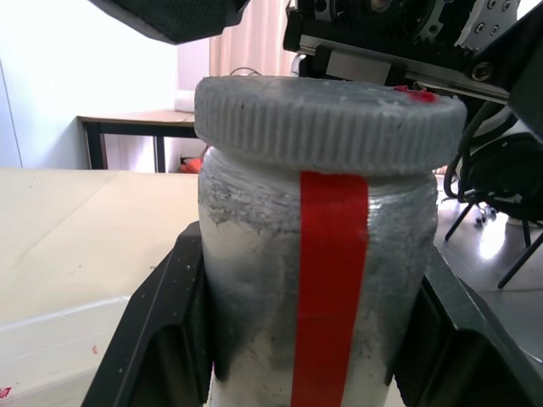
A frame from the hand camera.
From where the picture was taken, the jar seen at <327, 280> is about 0.06 m away.
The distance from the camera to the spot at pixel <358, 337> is 0.06 m.
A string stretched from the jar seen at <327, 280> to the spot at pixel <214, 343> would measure 0.03 m.
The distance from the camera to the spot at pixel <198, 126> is 0.06 m.
